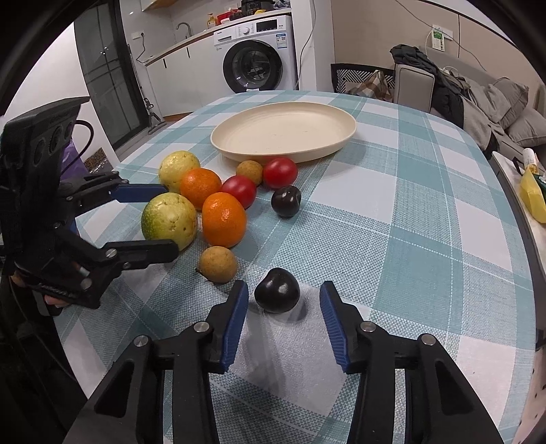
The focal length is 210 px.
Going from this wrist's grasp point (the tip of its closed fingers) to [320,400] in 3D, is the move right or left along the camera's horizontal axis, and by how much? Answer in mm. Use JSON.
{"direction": "right", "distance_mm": 21}

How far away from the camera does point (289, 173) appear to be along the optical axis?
0.625ft

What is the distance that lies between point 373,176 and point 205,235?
0.181m

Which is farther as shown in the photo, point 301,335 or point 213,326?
point 301,335

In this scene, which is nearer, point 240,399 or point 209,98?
point 240,399

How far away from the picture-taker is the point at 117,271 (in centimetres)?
9.4

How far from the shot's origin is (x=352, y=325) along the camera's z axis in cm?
7.7

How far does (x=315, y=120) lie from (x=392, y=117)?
6.81 inches

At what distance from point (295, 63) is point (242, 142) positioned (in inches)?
55.10

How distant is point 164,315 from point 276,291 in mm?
93

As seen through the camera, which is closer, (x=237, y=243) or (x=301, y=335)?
(x=301, y=335)

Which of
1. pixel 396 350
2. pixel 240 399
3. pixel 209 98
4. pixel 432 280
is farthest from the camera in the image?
pixel 209 98

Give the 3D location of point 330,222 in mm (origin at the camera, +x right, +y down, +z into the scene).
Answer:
(40, -11, 173)

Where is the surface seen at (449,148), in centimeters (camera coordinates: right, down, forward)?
(28.6, -14.7, 24.9)

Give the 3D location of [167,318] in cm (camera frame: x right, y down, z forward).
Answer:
(-8.7, 6.3, 13.1)

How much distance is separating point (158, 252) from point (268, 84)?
1570 mm

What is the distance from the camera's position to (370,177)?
0.207 meters

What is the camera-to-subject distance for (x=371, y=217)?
0.172 m

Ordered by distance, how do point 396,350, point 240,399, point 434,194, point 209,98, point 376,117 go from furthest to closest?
point 209,98, point 376,117, point 434,194, point 240,399, point 396,350

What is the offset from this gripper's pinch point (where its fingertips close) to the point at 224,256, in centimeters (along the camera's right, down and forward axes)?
(-3.9, -2.2, 0.5)

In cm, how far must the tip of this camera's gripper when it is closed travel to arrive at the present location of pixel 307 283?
2.0

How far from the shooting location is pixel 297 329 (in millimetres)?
121

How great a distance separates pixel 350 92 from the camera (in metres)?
1.346

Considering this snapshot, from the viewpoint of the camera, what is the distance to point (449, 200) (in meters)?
0.177

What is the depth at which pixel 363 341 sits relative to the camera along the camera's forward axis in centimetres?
6.9

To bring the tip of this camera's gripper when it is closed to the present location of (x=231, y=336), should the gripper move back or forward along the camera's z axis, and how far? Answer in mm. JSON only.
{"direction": "back", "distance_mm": 52}

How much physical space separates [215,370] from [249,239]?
0.385ft
